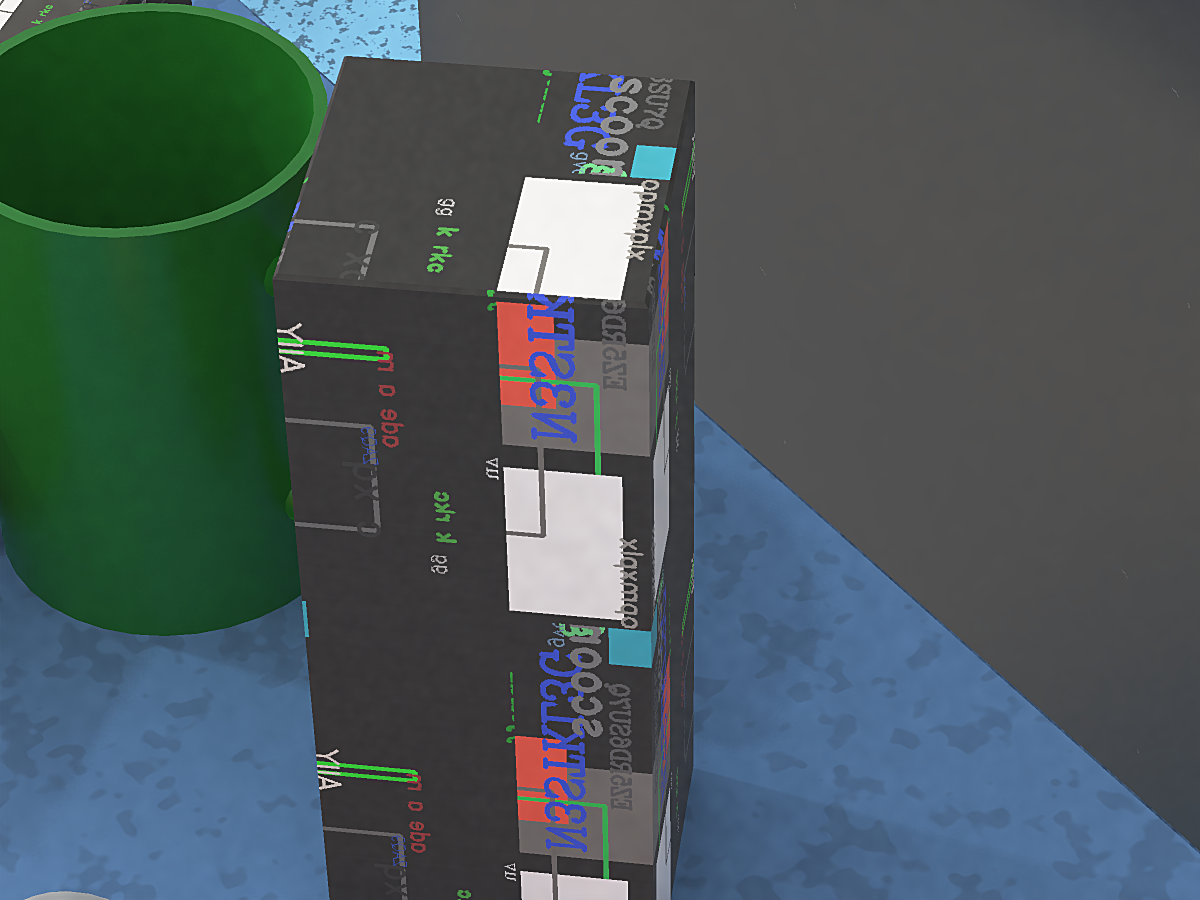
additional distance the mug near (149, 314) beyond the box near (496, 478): 110 millimeters
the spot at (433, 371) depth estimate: 678 millimeters
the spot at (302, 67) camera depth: 832 millimeters
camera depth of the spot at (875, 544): 1104 millimeters
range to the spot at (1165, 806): 1030 millimeters
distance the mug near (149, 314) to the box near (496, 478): 138 millimeters
